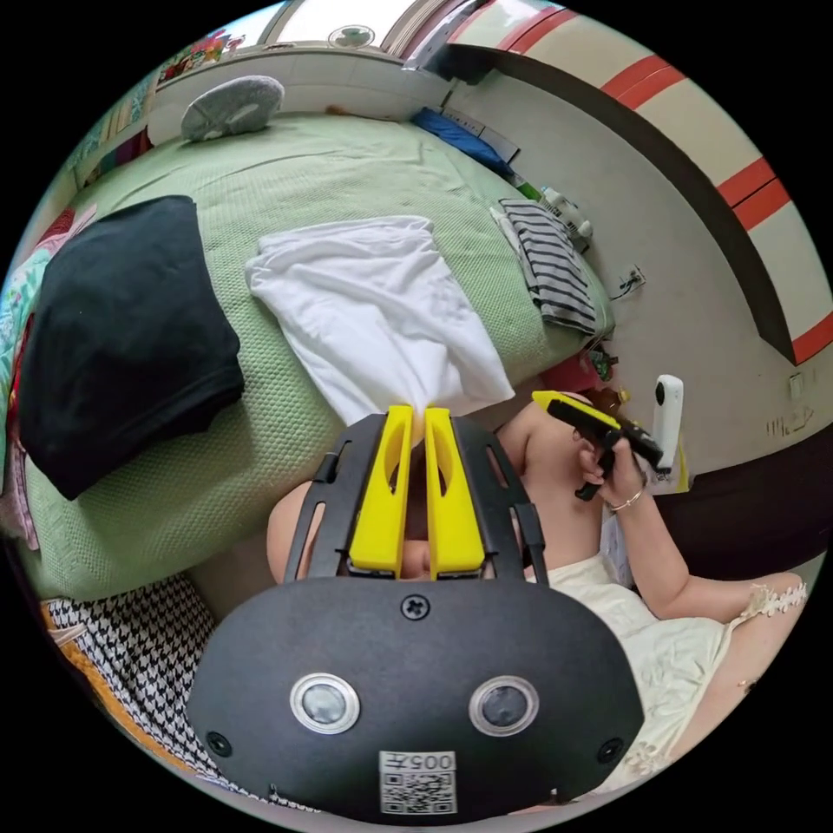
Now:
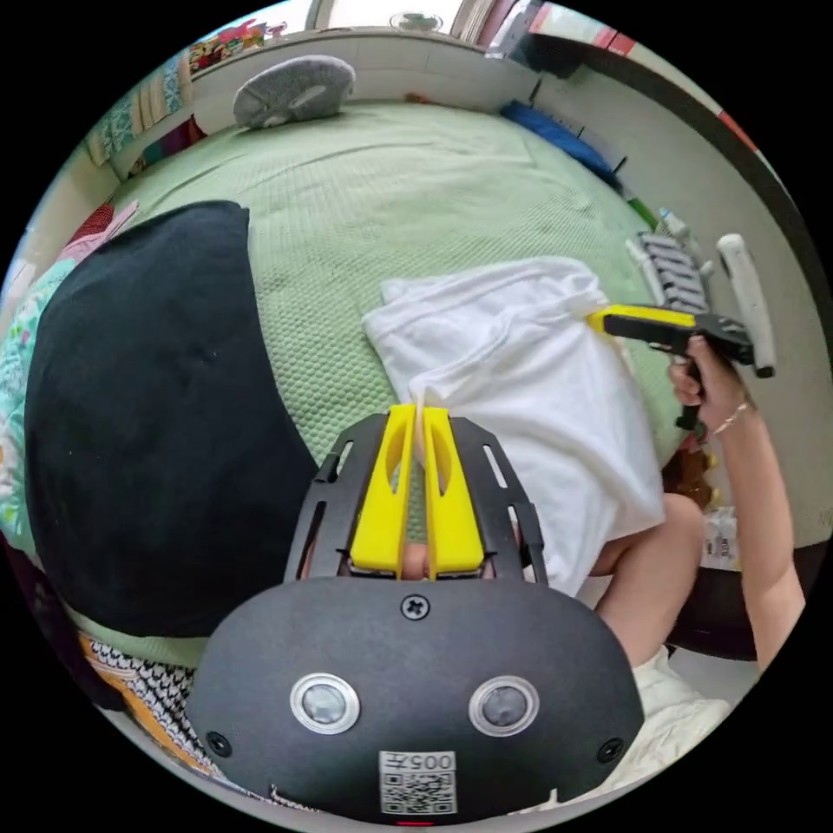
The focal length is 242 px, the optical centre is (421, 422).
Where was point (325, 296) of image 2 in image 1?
[243, 250]
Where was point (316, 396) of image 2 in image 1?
[232, 300]
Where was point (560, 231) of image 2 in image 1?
[420, 204]
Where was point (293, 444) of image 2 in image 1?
[216, 306]
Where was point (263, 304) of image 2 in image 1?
[204, 257]
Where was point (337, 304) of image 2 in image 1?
[250, 253]
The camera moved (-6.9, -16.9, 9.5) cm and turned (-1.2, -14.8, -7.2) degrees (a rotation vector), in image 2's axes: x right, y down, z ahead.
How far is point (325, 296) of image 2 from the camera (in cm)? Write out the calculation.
Match in image 1: (243, 250)
Lens distortion: too large to triangulate
Depth by eye ≈ 20.3 cm
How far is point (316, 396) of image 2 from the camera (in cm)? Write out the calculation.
Match in image 1: (232, 300)
Lens distortion: too large to triangulate
Depth by eye ≈ 19.0 cm
